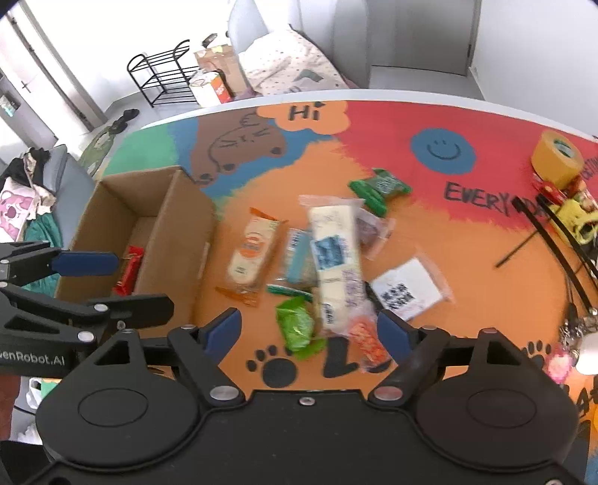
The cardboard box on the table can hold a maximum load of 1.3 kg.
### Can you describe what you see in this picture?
Two black robot grippers are near a brightly painted table that holds an open cardboard box, a pile of small packaged items and some tools and tape on the right.

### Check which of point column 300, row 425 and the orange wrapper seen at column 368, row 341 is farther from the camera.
I'd go with the orange wrapper seen at column 368, row 341.

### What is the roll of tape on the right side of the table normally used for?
Sticking or sealing things.

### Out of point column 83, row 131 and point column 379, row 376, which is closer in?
It looks like point column 379, row 376 is nearer.

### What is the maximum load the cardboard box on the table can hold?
It can hold a maximum load of 1.3 kg.

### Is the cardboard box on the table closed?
No, its top is open.

